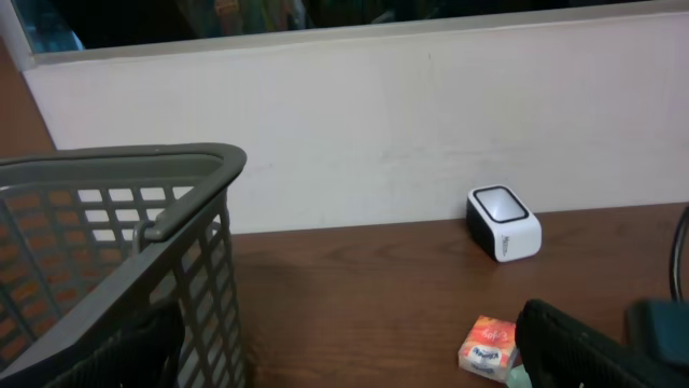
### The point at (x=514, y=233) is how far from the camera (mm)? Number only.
558

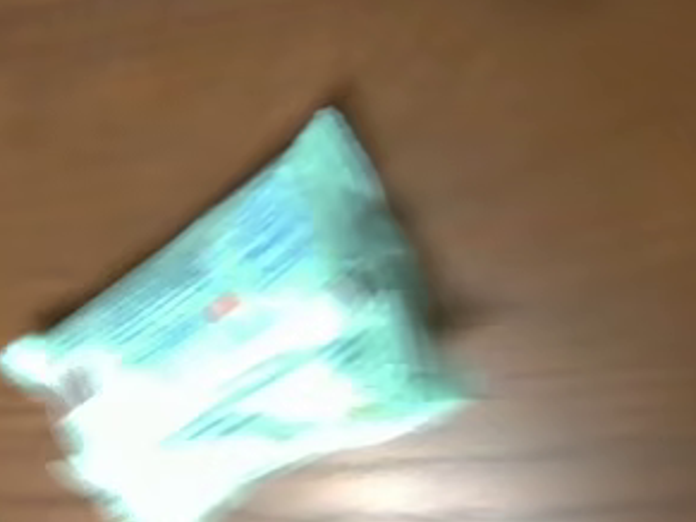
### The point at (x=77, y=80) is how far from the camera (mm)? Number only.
233

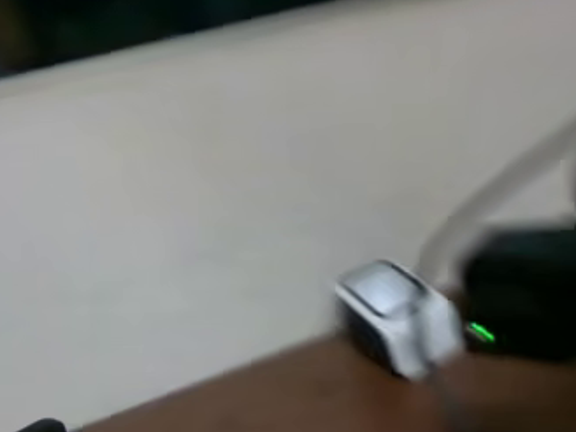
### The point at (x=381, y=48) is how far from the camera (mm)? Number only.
652

